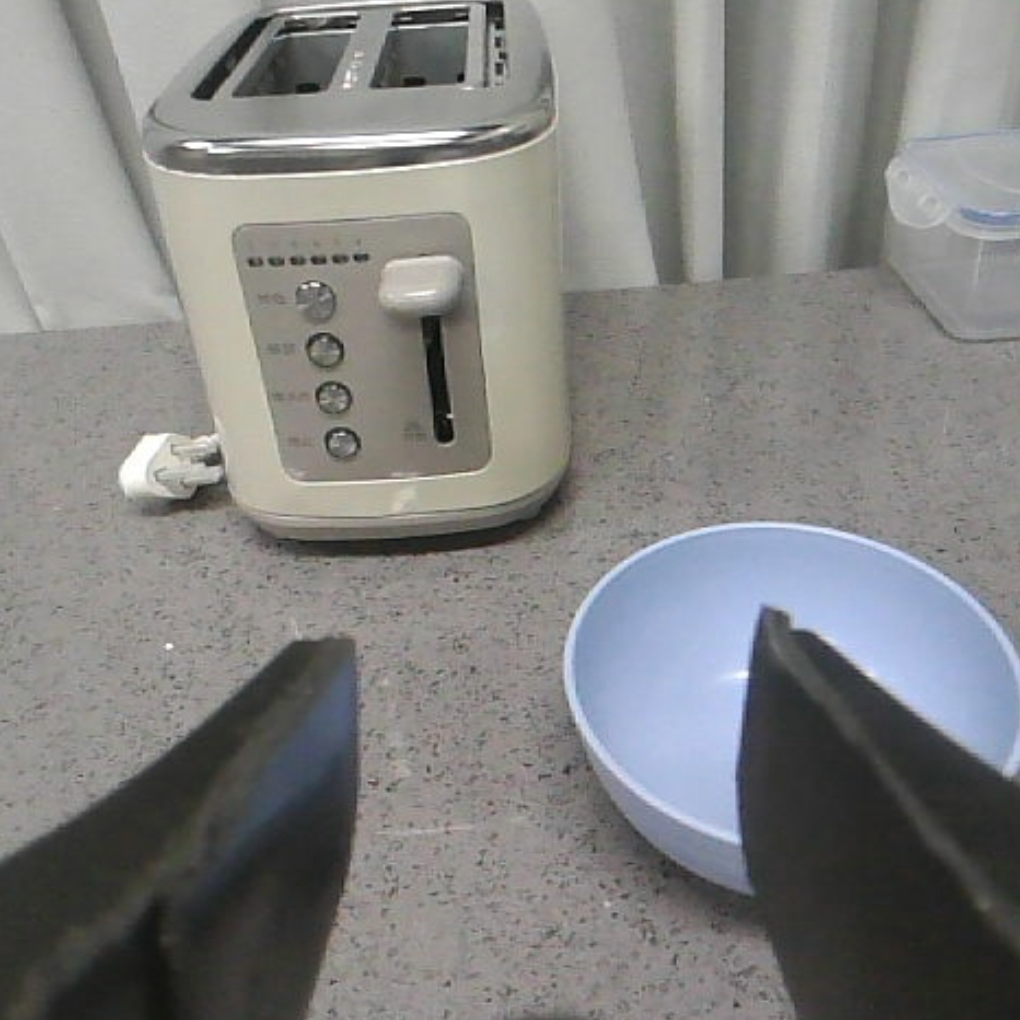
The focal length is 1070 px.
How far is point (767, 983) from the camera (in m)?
0.30
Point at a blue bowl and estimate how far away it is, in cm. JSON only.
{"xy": [659, 642], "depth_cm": 37.2}
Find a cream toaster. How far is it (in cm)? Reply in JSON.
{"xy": [353, 152], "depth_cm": 35.9}
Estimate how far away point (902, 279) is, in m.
0.65
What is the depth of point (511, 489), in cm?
44.4
